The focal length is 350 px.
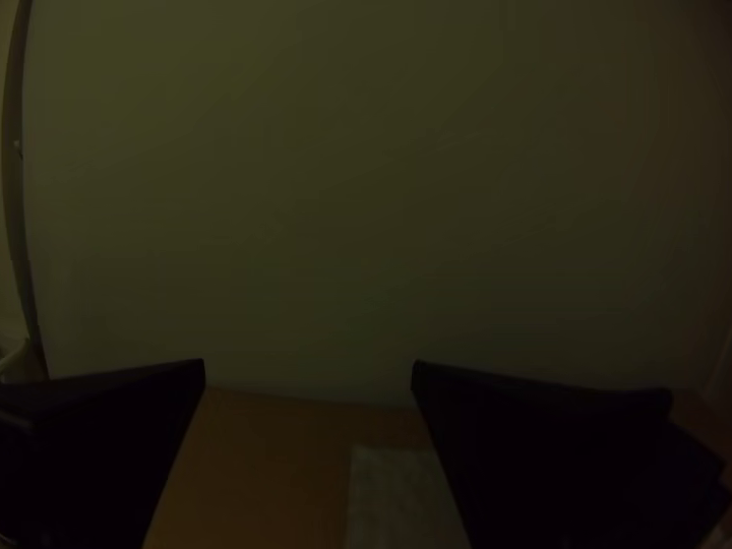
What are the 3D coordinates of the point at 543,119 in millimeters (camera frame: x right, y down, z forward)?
(274, -227, 441)

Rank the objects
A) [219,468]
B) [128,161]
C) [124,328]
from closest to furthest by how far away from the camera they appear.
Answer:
[219,468] → [128,161] → [124,328]

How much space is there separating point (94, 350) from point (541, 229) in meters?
0.805

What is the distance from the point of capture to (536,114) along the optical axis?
1.436 feet

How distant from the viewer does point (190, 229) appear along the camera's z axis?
45.6 centimetres

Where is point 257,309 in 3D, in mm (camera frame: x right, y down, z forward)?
(-158, 52, 498)

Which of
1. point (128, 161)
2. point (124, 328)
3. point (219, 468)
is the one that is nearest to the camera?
point (219, 468)

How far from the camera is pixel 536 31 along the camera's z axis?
398mm

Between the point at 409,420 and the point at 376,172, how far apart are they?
1.194ft

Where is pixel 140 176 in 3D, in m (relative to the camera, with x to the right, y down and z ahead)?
(-0.325, -0.149, 0.425)

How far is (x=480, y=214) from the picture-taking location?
0.478 m

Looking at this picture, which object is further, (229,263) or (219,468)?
(229,263)

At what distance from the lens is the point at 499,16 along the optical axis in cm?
39.1

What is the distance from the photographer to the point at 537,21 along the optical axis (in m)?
0.393

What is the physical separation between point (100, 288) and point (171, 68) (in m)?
0.382

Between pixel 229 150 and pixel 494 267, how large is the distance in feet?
1.349

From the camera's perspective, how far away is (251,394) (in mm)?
512

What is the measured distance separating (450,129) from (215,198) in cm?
33.7

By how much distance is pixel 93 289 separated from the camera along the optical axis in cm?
47.1

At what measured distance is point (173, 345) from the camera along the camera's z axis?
0.507 m

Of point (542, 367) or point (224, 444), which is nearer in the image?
point (224, 444)

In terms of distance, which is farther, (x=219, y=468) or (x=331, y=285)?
(x=331, y=285)

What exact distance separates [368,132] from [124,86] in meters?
0.376
